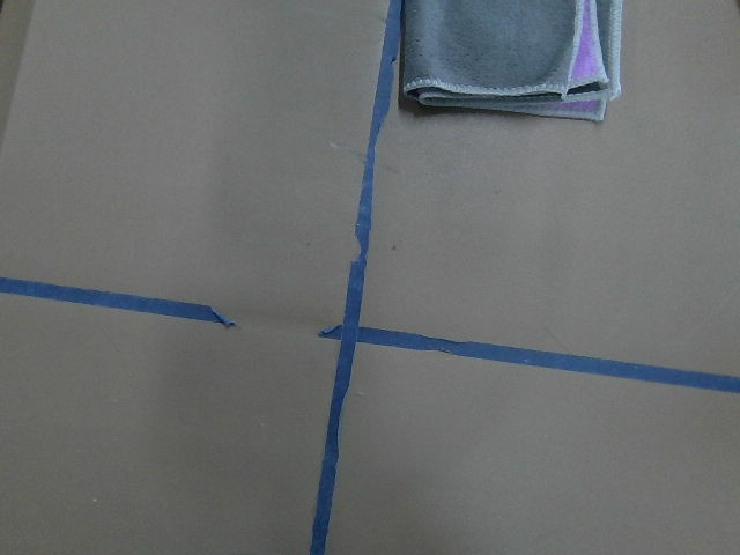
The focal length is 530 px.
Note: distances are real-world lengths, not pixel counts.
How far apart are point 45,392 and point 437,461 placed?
0.254m

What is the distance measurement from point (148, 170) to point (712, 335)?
0.374 meters

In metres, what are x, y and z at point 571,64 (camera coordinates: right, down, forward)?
(0.121, -0.128, 0.323)

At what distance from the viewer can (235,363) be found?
13.39 inches

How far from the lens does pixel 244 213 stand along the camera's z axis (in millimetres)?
345

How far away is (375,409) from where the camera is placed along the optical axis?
336 mm

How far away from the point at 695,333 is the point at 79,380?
0.391 meters

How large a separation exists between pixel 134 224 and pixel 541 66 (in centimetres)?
27.5

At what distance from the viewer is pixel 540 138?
0.342 m

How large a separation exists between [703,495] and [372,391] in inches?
8.41

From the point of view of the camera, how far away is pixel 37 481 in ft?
1.114

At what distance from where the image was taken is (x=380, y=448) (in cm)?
33.5

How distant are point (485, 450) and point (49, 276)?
0.984 ft

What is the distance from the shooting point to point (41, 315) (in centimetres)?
34.5

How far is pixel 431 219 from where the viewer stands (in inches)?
13.44

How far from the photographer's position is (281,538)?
334 mm

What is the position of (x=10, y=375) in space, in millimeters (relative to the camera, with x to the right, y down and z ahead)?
(-232, 64, 343)

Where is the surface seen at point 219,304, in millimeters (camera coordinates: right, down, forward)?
(-98, 19, 342)
